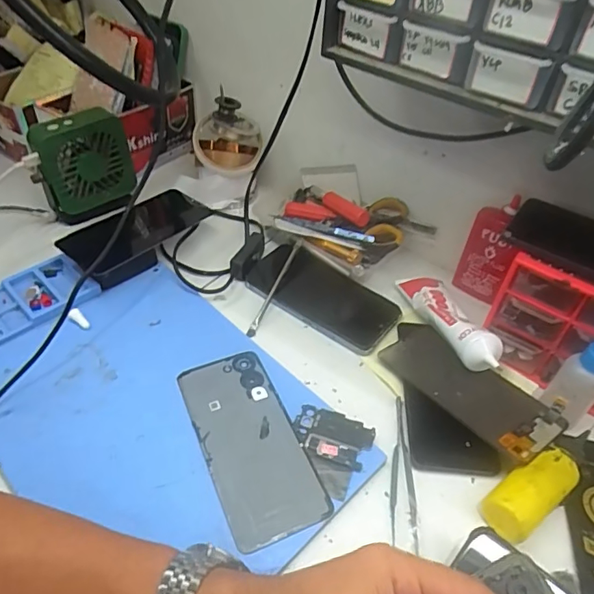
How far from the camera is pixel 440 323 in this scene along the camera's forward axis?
0.46 m

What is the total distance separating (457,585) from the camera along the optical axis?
0.777ft

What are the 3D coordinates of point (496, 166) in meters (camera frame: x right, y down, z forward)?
(0.192, -0.126, 0.483)

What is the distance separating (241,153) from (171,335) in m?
0.24

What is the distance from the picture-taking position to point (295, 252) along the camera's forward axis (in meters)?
0.53

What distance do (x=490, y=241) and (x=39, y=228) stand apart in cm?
49.7

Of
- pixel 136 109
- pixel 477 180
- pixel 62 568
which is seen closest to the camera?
pixel 62 568

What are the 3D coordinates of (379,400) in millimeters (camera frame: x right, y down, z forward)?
(72, 90, 441)

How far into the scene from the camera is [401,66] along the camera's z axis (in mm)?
371

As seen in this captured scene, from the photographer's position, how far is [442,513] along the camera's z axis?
0.38 m

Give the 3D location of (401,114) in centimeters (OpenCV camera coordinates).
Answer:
(10.0, -17.3, 47.6)

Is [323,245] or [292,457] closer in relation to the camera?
[292,457]

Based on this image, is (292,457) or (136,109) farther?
(136,109)

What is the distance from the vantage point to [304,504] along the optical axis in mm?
362

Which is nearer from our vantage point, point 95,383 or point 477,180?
point 95,383

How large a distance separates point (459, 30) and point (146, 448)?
377 mm

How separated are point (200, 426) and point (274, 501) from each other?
0.274 ft

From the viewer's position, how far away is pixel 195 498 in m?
0.36

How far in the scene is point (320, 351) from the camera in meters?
0.48

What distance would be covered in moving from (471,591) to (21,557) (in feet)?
0.76

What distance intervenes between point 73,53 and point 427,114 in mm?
321

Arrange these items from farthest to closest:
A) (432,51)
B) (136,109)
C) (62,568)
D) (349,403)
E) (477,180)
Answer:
(136,109), (477,180), (349,403), (432,51), (62,568)

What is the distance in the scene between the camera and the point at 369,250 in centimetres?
55.9
